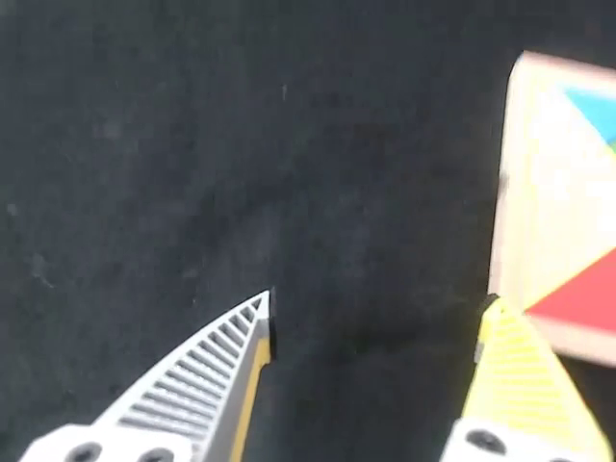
Prompt: How much distance separates the camera from the surface at (189,377)?
Response: The picture puts the surface at (189,377) at a depth of 89 millimetres.

Prompt: How far is the surface at (114,219) from me, looking through this camera?
Response: Measured from the camera, the surface at (114,219) is 161 millimetres away.

Prompt: What depth would a depth sensor at the camera report for the surface at (611,342)?
Response: The surface at (611,342) sits 158 millimetres from the camera.

Prompt: From where this photo was taken, how far away is the surface at (304,107)?
Response: The scene depth at the surface at (304,107) is 175 millimetres.

